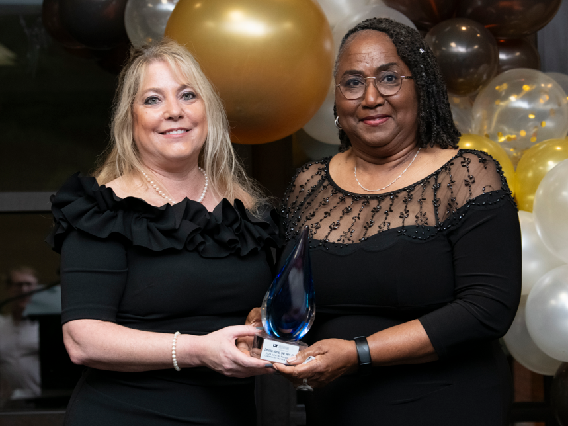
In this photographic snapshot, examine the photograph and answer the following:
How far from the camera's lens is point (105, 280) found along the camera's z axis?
1470 millimetres

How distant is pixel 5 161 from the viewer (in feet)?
10.8

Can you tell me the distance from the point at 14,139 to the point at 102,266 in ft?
7.15

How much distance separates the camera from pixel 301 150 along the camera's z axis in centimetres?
279

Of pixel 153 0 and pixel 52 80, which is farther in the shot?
pixel 52 80

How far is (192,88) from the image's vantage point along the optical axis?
1.66 m

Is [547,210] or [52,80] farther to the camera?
[52,80]

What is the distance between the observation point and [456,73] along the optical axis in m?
2.28

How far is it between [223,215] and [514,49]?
152 centimetres

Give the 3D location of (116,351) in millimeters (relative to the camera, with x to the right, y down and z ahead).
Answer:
(-358, 295, 1427)

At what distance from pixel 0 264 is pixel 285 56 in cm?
349

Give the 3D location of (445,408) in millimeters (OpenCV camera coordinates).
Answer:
(370, 448, 1528)

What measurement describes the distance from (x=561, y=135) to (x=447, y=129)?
0.90m

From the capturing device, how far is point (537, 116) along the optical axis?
2309 millimetres

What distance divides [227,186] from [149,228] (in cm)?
32

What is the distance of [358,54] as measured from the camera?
1630mm

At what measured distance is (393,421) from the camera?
5.06 feet

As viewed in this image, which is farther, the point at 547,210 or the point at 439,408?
the point at 547,210

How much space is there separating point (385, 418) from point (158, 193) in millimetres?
761

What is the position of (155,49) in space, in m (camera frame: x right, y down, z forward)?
(-0.32, -0.41, 1.69)

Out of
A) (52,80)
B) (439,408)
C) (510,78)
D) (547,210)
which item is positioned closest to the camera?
(439,408)

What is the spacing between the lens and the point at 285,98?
212 centimetres

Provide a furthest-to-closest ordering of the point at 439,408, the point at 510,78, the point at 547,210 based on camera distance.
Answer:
the point at 510,78
the point at 547,210
the point at 439,408
